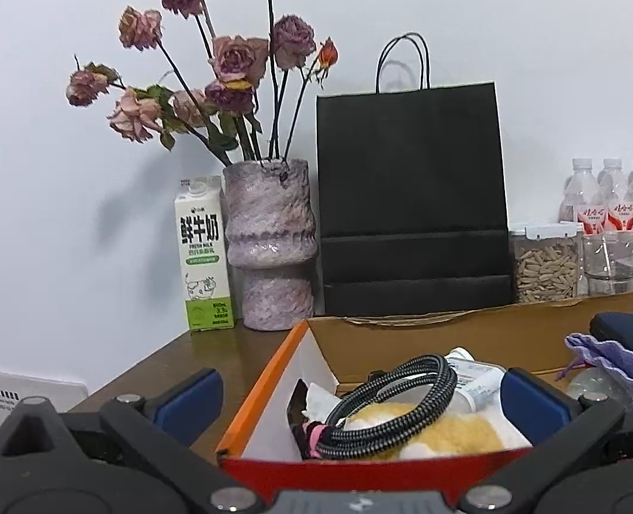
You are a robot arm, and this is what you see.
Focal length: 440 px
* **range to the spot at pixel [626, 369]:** 18 centimeters
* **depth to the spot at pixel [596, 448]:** 7 centimeters
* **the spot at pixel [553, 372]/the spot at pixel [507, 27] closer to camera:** the spot at pixel [553, 372]
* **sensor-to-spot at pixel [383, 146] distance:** 57 centimeters
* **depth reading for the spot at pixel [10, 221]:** 84 centimeters
